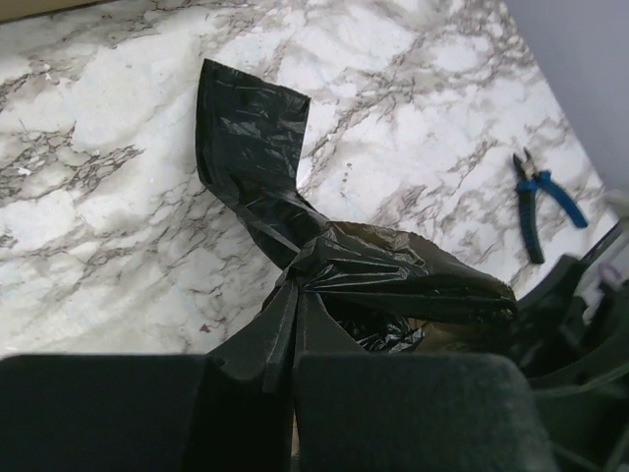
[request] Between point <335, 242> and point <554, 180>, how much farther out is the latter? Report lengths in millimeters. Tell me briefly.
[reply] Point <554, 180> is farther by 393 millimeters.
[request] Give me the range from the camera to the bag @ <334, 265>. Report lengths in millimeters. Tell me briefly.
[reply] Somewhere near 144 millimeters.
[request] the depth at point <560, 292>? Report lengths in millimeters. Tell me briefly.
[reply] Point <560, 292> sits about 252 millimeters away.
[request] What's the z-distance of point <495, 317> from the camera? Report lengths in millimeters. Tell me briefly.
[reply] That's 162 millimeters.
[request] Estimate the camera's range to point <163, 159>. Report lengths in millimeters. Tell me briefly.
[reply] Roughly 353 millimeters.
[request] What's the depth of point <128, 220> in this frame? Report lengths in millimeters. Tell me briefly.
[reply] Approximately 334 millimeters.
[request] What's the distance from my viewpoint to point <298, 128>? Report lengths in millimeters. Tell me briefly.
[reply] Depth: 403 millimeters.
